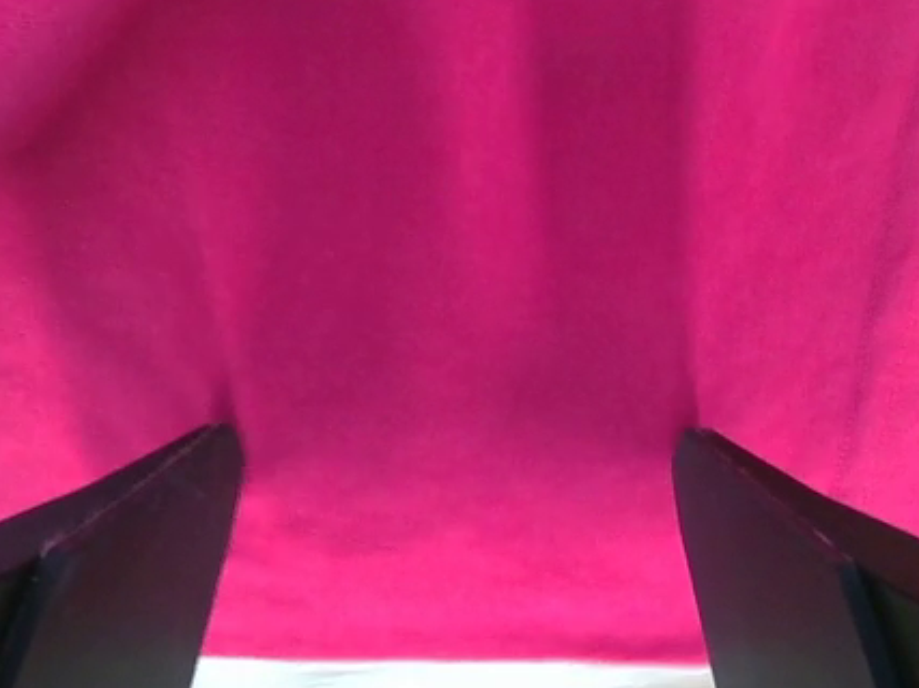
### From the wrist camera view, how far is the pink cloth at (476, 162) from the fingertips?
5.1cm

